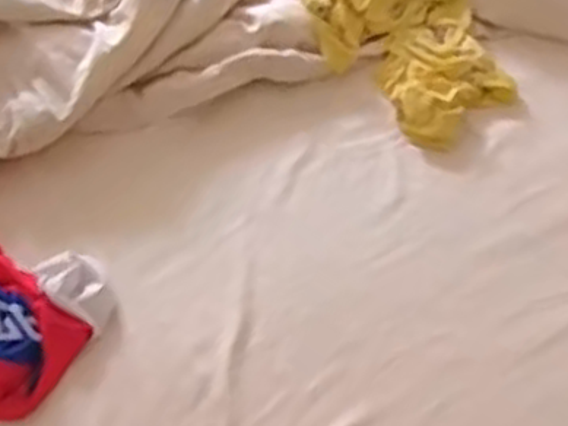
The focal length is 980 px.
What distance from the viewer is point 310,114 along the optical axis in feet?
3.76

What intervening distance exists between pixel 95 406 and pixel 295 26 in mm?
510

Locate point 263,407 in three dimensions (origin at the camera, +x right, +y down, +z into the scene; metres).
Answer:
(-0.020, 0.186, 0.939)

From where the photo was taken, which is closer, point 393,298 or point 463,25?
point 393,298

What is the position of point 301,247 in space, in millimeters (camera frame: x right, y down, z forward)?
(18, 36, 1044)

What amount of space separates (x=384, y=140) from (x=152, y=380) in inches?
15.32

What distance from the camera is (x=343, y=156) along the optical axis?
44.06 inches

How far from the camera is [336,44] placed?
1.17 metres

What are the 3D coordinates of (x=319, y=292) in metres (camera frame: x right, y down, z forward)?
(0.036, 0.082, 1.013)

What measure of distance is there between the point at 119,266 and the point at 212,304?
0.349ft

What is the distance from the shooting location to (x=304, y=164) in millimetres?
1109

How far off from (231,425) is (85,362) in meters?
0.16

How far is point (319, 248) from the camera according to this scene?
1.04 m

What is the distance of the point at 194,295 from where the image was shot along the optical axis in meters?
1.00

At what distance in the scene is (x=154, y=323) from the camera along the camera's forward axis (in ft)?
3.22

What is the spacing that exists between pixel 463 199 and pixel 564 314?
0.541 ft

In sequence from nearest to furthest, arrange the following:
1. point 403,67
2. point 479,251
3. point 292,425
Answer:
point 292,425, point 479,251, point 403,67

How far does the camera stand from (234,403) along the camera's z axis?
36.96 inches

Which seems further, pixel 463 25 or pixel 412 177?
pixel 463 25

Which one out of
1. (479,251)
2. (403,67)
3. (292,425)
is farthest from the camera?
(403,67)

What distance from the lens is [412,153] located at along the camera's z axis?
112.1 centimetres

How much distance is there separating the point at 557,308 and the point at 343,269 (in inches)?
8.72
